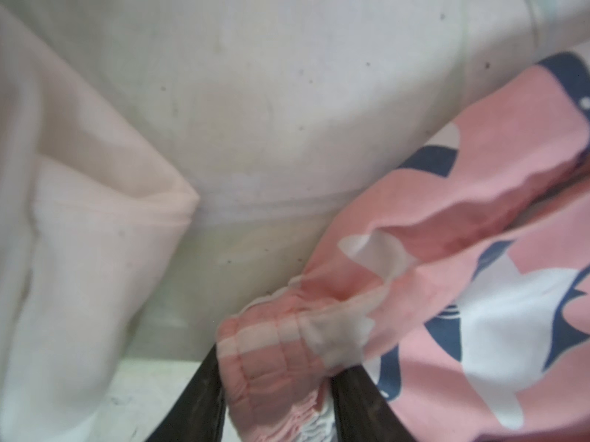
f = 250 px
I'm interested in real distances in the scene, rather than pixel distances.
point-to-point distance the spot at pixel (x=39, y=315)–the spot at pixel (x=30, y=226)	0.02 m.
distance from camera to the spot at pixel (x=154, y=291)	0.09 m.
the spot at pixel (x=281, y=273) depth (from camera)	0.10 m.
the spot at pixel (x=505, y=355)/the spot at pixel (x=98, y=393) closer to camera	The spot at pixel (x=98, y=393).
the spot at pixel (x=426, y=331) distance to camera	0.10 m.
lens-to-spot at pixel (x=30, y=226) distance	0.06 m.
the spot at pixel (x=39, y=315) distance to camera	0.06 m.
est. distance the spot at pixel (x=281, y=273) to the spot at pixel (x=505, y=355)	0.10 m.
